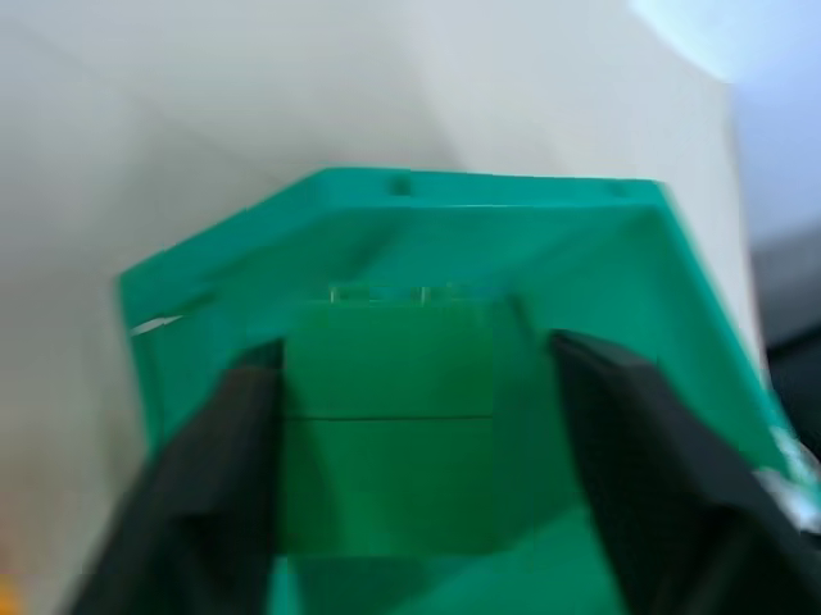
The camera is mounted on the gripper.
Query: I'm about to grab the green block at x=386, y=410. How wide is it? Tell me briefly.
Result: About 0.035 metres.
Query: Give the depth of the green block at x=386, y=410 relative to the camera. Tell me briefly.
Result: Maybe 0.086 metres.
